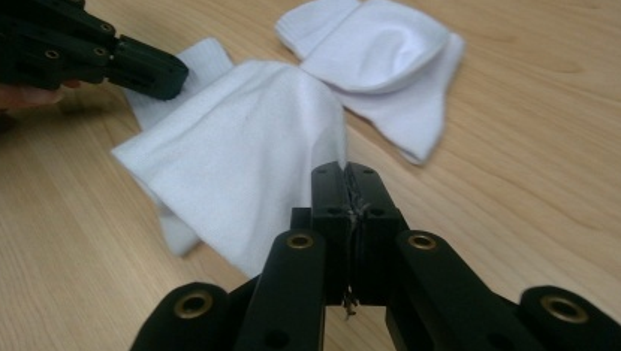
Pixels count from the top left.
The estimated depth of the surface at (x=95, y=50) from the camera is 166 mm.
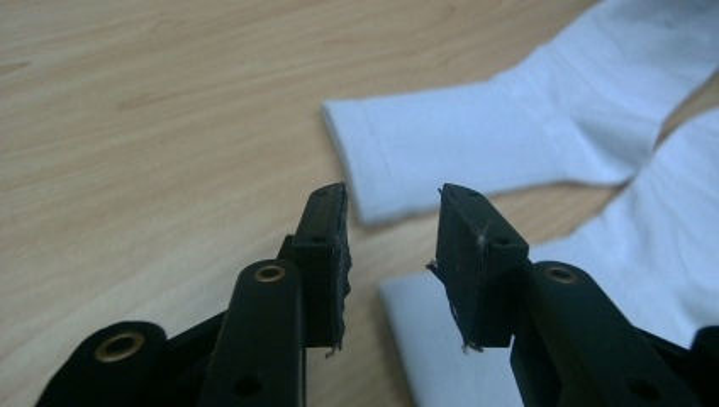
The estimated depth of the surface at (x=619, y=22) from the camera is 257 mm.
